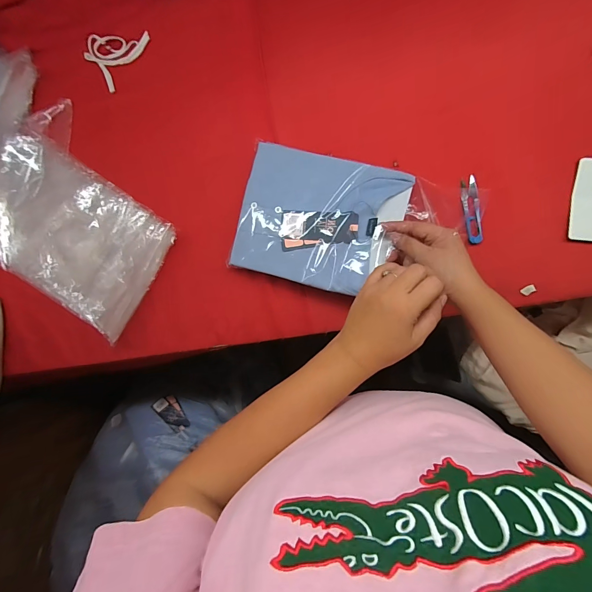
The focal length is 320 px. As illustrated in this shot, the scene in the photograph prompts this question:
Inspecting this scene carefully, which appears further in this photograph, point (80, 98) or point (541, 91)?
point (80, 98)

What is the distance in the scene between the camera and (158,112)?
604 mm

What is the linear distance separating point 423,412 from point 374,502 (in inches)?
6.18

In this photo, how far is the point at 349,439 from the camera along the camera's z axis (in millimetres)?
301

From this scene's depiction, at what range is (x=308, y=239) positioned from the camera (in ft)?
1.677

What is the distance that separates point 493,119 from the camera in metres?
0.500

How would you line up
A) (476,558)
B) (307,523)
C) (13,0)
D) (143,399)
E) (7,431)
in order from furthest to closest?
(143,399), (7,431), (13,0), (307,523), (476,558)

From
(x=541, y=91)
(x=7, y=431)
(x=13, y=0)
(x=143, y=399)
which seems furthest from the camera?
(x=143, y=399)

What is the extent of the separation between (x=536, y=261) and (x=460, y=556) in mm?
463

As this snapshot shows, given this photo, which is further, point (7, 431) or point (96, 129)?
point (7, 431)

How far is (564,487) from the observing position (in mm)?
211

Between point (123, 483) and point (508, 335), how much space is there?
0.912 metres

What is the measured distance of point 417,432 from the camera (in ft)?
1.034

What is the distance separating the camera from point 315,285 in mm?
504

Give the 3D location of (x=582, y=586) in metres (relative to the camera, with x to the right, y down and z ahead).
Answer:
(0.142, 0.144, 0.161)

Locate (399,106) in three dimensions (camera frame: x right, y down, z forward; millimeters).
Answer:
(174, -320, 548)

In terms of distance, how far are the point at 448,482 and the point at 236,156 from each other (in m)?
0.562

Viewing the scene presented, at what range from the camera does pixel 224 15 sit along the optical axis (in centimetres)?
56.6

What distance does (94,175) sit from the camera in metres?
0.607

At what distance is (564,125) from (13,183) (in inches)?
37.98

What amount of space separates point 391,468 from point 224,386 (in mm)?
964

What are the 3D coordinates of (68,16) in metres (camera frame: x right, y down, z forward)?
(-0.403, -0.494, 0.575)

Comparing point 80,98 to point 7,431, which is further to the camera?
point 7,431
